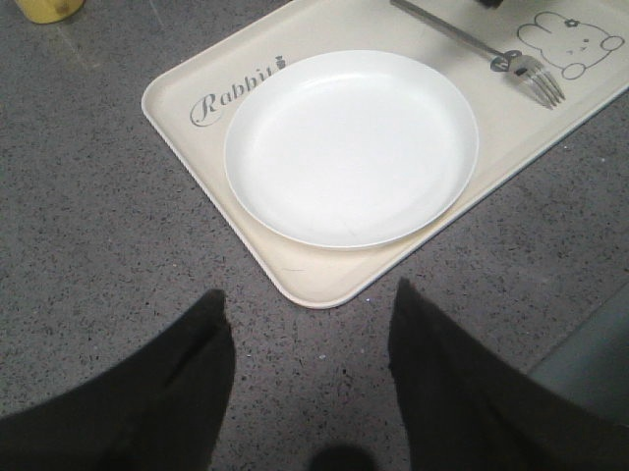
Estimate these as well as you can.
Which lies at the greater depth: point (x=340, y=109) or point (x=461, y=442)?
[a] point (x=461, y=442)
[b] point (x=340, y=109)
b
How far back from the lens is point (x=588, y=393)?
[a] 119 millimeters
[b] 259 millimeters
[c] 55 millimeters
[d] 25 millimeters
b
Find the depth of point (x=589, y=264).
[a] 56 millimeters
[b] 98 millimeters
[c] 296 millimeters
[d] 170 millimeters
c
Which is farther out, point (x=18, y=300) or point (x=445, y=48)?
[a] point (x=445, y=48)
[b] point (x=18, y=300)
a
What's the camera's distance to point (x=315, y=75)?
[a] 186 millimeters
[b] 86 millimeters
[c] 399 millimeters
c
